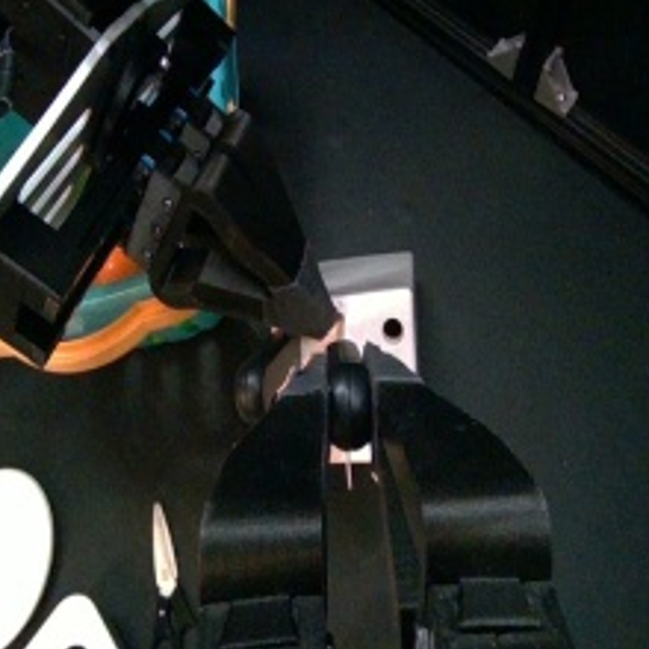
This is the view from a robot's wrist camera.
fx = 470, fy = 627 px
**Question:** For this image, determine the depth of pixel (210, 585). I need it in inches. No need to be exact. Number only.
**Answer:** 3

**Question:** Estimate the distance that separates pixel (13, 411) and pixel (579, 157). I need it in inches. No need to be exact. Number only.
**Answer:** 20

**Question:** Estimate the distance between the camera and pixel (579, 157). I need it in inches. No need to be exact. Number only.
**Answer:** 15

